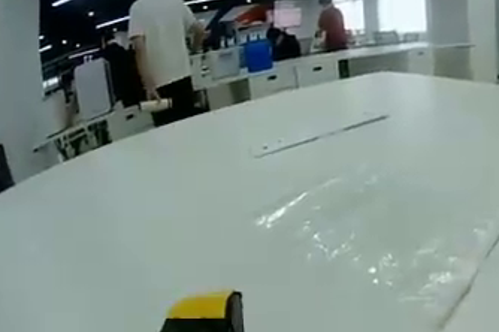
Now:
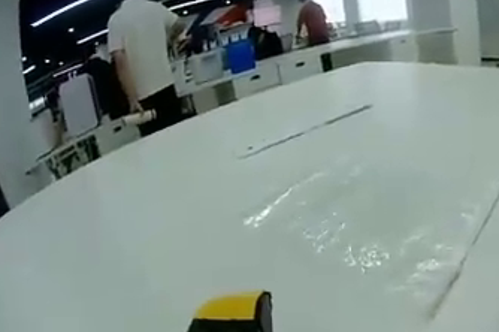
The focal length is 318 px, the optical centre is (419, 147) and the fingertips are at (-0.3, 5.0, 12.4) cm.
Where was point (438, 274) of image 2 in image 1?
[450, 287]
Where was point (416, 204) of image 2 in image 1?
[429, 216]
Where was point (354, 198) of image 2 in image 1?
[369, 206]
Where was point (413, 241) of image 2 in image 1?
[425, 253]
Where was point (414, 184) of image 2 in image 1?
[429, 197]
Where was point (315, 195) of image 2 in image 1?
[330, 200]
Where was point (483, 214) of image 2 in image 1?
[496, 231]
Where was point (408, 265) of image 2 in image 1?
[420, 276]
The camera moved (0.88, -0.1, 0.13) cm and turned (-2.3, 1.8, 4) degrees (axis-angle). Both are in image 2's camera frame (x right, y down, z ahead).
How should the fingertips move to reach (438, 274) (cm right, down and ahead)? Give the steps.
In image 1: (450, 287)
Lens distortion: too large to triangulate
Estimated depth ≈ 22.7 cm
Right of the camera ≈ 1.5 cm
Down from the camera ≈ 9.6 cm
Offset = (right, down, depth) - fingertips = (1.5, 9.6, 22.7) - (-0.3, 5.0, 12.4) = (1.8, 4.6, 10.3) cm
Would closing now pinch that exact spot? no
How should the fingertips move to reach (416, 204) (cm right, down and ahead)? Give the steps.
In image 1: (429, 216)
Lens distortion: small
With the camera's turn undone = (429, 216) rotated by (2.3, -1.8, -4) degrees = (423, 202)
Shift in x = 423 - 416 = 7 px, too small to triangulate
Estimated depth ≈ 31.9 cm
Right of the camera = (x - centre x) * depth / focal length = (416 - 419) * 31.9 / 318 = -0.3 cm
Down from the camera = (y - centre y) * depth / focal length = (204 - 147) * 31.9 / 318 = 5.7 cm
Offset = (right, down, depth) - fingertips = (-0.3, 5.7, 31.9) - (-0.3, 5.0, 12.4) = (0.0, 0.7, 19.5) cm
Would closing now pinch that exact spot? no
